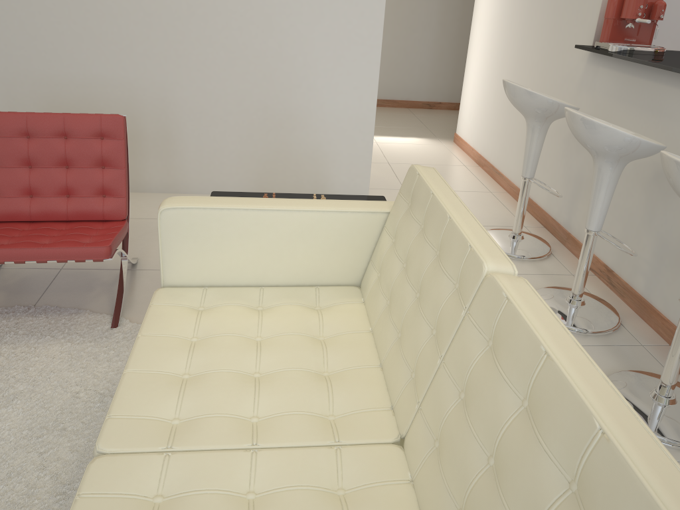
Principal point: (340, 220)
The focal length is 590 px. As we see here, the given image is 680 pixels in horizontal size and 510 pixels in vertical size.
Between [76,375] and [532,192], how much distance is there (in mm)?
3227

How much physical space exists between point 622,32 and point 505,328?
108 inches

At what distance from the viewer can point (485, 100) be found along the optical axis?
5242mm

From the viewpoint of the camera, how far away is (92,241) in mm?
2524

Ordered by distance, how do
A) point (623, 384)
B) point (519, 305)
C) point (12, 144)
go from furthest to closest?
point (12, 144), point (623, 384), point (519, 305)

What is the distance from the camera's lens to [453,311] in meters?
1.36

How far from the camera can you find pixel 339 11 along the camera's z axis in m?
3.81

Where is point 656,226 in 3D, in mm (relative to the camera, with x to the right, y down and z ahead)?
(1548, 32, 2876)

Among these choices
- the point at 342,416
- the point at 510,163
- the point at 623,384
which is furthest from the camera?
the point at 510,163

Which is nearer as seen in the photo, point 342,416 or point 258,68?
point 342,416

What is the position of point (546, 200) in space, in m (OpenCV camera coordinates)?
(1.42, -0.13, 4.03)

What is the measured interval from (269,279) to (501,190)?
3.07 m

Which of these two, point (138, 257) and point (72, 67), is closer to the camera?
point (138, 257)

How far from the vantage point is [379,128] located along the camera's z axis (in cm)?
643

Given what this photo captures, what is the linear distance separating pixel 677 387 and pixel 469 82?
12.6ft

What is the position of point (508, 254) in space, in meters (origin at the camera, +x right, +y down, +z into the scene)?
(1.01, 0.21, 3.52)

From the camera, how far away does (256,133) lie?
4.06 m

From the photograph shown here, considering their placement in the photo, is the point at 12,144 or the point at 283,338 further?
the point at 12,144

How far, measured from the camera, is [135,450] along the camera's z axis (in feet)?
4.46

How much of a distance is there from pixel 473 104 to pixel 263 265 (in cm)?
398

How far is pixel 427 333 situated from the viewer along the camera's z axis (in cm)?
147

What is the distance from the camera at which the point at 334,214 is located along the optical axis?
6.68ft

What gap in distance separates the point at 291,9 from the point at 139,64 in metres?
1.05
